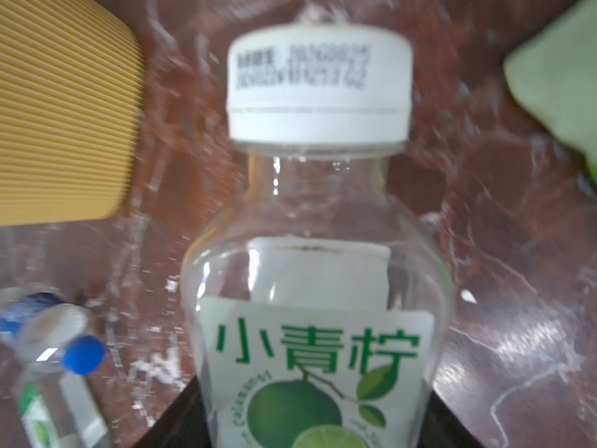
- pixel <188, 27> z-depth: 23 cm
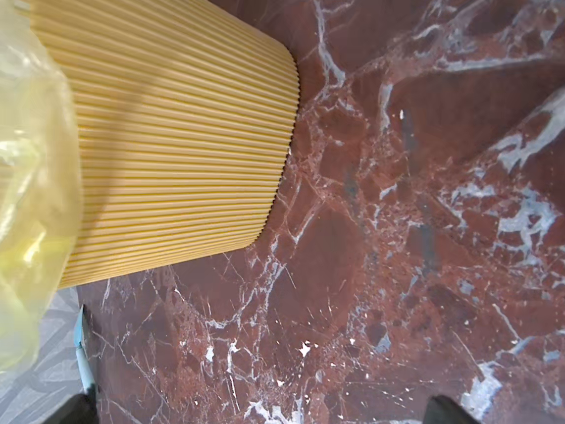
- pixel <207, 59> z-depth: 22 cm
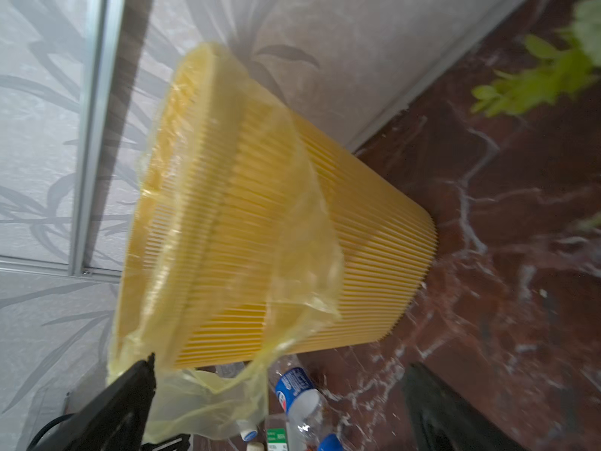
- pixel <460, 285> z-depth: 30 cm
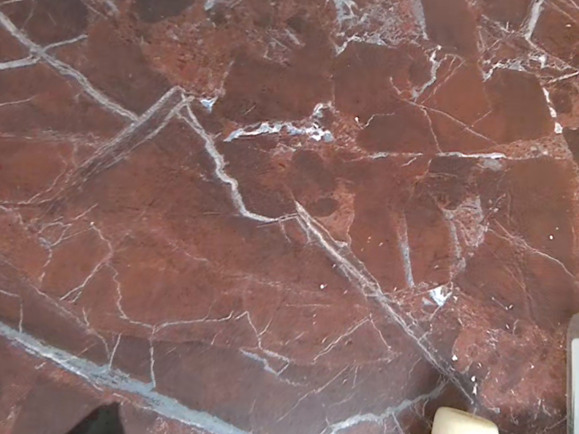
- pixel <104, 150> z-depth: 25 cm
